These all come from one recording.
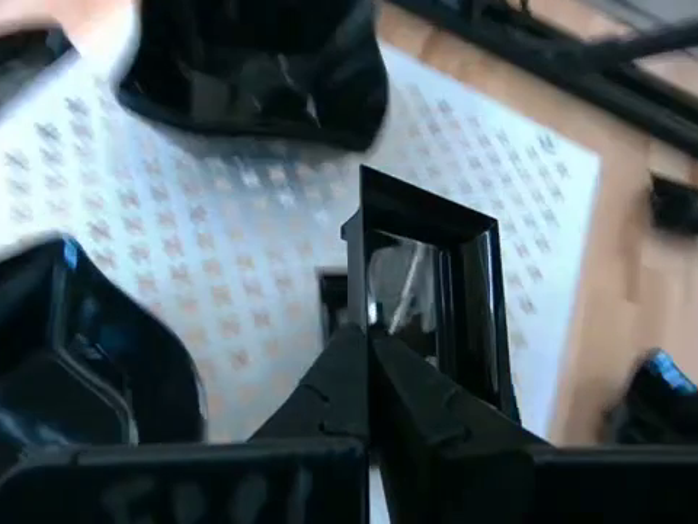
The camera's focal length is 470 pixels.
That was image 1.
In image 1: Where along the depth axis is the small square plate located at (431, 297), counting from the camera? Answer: It's about 14.1 centimeters away.
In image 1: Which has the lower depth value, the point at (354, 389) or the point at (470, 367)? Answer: That would be the point at (354, 389).
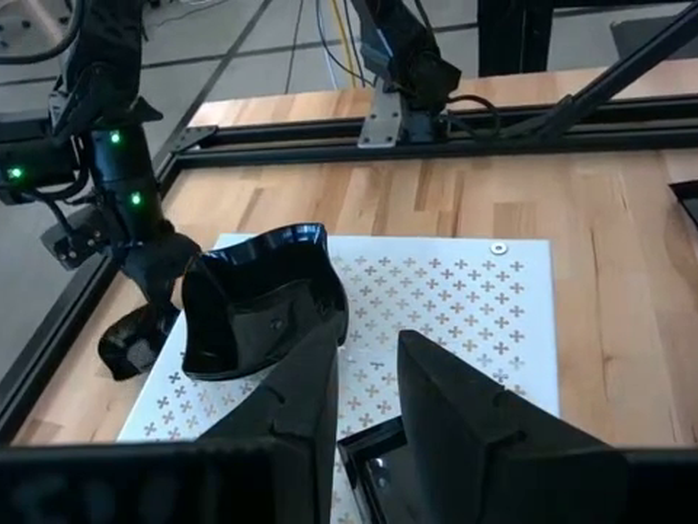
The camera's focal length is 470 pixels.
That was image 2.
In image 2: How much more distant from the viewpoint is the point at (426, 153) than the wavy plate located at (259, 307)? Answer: Estimated 30.7 centimeters.
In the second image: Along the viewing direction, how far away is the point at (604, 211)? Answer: Around 49.3 centimeters.
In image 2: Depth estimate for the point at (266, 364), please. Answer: Somewhere near 23.5 centimeters.
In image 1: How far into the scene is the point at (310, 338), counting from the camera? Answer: 16.1 centimeters.
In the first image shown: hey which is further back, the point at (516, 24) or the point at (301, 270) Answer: The point at (516, 24) is farther.
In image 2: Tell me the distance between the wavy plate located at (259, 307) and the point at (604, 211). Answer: About 38.5 centimeters, straight-line.
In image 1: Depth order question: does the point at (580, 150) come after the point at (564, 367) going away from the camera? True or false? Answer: false
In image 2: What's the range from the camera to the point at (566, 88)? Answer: 63.4 centimeters or so.
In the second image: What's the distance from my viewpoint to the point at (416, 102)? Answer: Approximately 56.6 centimeters.
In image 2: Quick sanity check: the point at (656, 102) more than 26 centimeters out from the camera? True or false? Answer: true
